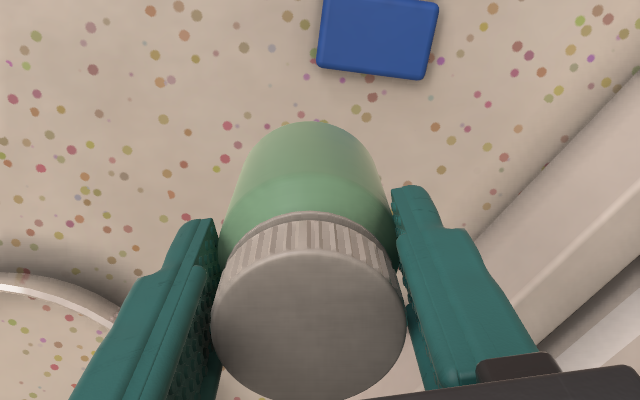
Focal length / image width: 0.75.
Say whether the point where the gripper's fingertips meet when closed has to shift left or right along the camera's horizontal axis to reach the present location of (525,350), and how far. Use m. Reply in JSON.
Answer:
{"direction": "right", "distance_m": 0.038}

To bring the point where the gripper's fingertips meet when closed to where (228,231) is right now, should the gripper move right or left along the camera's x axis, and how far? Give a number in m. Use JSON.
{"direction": "left", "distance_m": 0.023}

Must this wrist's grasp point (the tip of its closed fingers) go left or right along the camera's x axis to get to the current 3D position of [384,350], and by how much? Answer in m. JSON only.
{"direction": "right", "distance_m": 0.019}

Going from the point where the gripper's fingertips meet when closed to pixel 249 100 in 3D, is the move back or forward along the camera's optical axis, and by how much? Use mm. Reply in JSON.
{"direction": "forward", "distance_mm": 251}

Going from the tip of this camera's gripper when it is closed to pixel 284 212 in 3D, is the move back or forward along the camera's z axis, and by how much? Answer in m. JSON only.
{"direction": "back", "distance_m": 0.025}

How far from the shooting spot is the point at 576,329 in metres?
0.386

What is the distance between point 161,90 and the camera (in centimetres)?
39.9

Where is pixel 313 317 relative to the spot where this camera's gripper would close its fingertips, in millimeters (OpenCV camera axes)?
(2, 15, -40)

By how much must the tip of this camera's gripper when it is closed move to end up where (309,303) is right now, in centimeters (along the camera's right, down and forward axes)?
(0.1, 1.1, -4.2)

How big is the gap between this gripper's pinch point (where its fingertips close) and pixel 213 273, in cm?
3.1

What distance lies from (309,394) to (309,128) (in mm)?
91

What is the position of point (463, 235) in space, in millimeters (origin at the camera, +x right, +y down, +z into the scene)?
(34, 8, 114)

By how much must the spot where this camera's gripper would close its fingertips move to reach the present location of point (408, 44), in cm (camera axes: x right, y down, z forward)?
(7.3, -13.5, 22.3)

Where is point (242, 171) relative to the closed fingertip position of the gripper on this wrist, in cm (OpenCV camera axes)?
(-2.4, -2.3, 1.8)

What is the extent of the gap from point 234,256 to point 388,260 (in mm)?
39

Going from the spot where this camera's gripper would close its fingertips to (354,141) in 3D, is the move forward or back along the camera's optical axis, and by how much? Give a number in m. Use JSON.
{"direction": "forward", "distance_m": 0.025}

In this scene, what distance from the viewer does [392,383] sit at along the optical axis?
1.481 feet

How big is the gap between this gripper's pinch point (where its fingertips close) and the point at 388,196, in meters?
0.300

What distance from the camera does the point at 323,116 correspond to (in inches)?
16.20

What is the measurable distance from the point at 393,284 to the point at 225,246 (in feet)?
0.170
